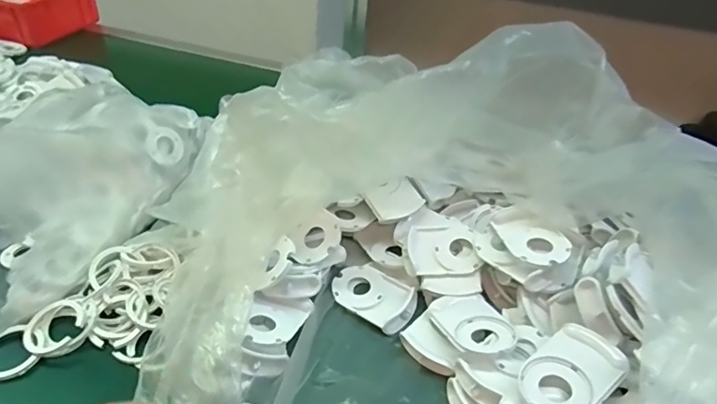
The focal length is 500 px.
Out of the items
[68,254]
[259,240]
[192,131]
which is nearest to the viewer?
[259,240]

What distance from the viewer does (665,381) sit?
0.31 metres

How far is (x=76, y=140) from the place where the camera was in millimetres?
540

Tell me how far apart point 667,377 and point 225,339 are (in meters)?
0.31

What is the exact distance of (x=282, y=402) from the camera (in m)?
0.39

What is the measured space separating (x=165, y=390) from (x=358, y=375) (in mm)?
156

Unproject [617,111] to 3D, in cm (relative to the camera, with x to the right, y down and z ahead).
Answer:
(25.7, -9.0, 50.2)

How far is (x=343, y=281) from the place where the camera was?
507mm

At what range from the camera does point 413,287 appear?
496mm

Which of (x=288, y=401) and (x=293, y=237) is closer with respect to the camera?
(x=288, y=401)

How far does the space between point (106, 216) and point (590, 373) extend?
47.8 cm

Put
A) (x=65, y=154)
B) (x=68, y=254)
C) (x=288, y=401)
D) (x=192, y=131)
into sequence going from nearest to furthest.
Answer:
(x=288, y=401) < (x=68, y=254) < (x=65, y=154) < (x=192, y=131)

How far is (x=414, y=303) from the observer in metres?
0.50

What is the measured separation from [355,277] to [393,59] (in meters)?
0.24

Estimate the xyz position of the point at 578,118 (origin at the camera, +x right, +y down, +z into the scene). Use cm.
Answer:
(21.9, -8.3, 50.4)

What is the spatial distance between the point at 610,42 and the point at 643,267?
1.40 m

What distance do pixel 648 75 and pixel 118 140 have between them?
1.58m

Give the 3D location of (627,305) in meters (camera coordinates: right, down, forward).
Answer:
(0.213, 0.082, 0.395)

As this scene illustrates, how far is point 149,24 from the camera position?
1.80m

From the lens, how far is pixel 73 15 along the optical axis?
1046 mm

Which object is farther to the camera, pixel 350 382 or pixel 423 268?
pixel 423 268

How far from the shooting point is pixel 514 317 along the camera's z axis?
0.46 m

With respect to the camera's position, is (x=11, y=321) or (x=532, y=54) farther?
(x=532, y=54)
